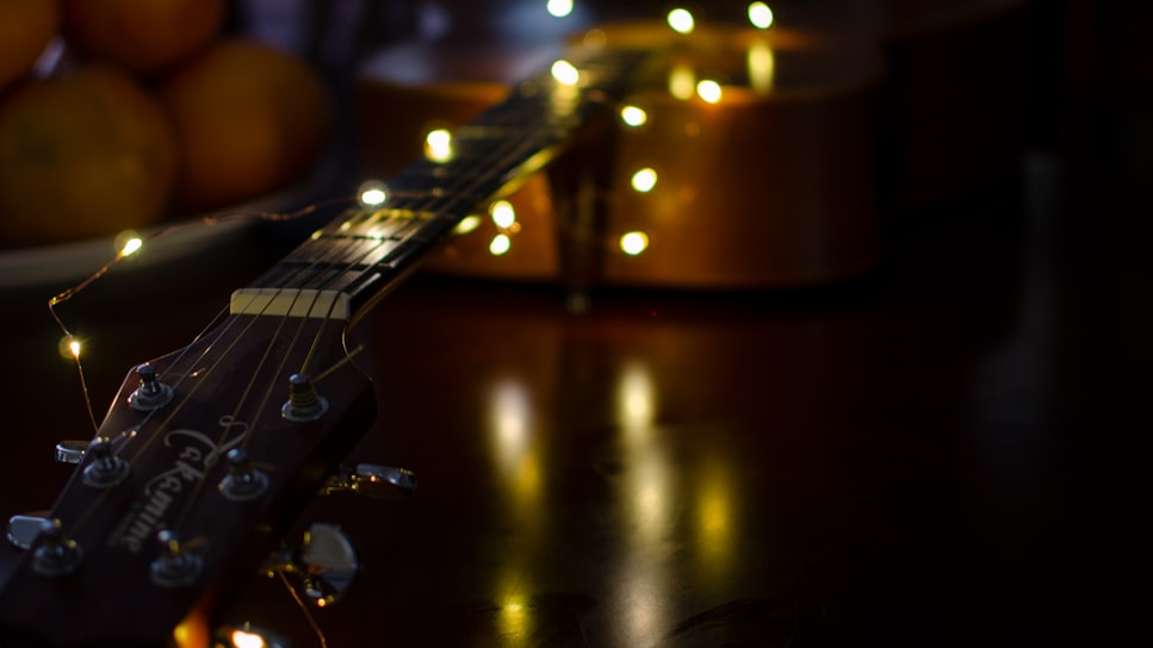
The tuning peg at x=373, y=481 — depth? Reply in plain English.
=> I'd estimate 78.1 cm.
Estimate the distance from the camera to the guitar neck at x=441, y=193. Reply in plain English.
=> The depth is 97.2 cm.
